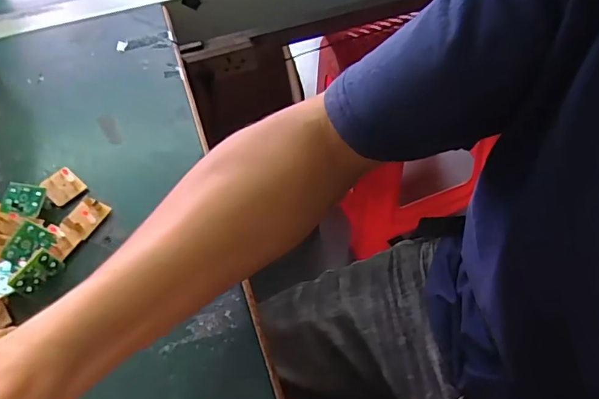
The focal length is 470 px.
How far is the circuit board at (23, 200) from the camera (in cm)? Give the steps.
Endpoints: (3, 195), (43, 206)
Actual span ≈ 3.1 cm
Span in the image = √((43 − 3)² + (206 − 195)²) = 41 px
Distance = focal length × actual span ÷ span in the image = 470 × 3.1 ÷ 41 = 35.5 cm
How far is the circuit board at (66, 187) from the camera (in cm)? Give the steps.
Endpoints: (47, 198), (78, 177)
Actual span ≈ 3.0 cm
Span in the image = √((78 − 47)² + (198 − 177)²) = 37 px
Distance = focal length × actual span ÷ span in the image = 470 × 3.0 ÷ 37 = 38.1 cm
